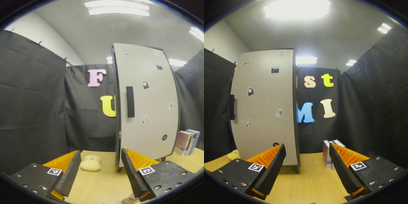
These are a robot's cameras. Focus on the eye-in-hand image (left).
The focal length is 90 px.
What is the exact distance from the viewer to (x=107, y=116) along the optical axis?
1.115 metres

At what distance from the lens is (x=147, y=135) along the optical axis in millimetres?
363

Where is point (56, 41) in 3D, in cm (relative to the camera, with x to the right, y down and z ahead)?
(-102.1, -159.7, 143.3)

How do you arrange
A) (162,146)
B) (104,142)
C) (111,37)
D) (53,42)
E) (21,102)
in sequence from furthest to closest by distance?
(111,37)
(53,42)
(104,142)
(21,102)
(162,146)

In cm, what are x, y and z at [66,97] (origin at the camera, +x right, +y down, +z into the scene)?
(-49.0, -6.9, 118.8)

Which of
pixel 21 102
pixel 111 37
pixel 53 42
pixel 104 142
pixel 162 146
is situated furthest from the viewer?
pixel 111 37

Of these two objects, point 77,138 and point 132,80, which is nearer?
point 132,80

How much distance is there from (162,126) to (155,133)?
0.055 m

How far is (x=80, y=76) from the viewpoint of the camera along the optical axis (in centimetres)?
128.6

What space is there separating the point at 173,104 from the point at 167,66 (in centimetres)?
27.1

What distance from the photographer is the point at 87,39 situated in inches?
76.99

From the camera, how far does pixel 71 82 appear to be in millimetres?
1257

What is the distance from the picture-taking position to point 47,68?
0.956 metres

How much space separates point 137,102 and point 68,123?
98.1 centimetres

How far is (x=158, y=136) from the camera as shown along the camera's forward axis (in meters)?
0.361

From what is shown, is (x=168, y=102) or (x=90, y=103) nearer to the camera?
(x=168, y=102)

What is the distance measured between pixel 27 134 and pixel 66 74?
3.609 feet

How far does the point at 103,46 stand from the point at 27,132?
287.1cm

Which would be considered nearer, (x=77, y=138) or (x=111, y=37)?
(x=77, y=138)

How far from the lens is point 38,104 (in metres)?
0.791

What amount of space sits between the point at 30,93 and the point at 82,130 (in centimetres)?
77.9

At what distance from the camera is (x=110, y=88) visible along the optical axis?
4.018 feet

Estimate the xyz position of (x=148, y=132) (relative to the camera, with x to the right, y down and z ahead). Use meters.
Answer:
(0.219, 0.159, 0.365)
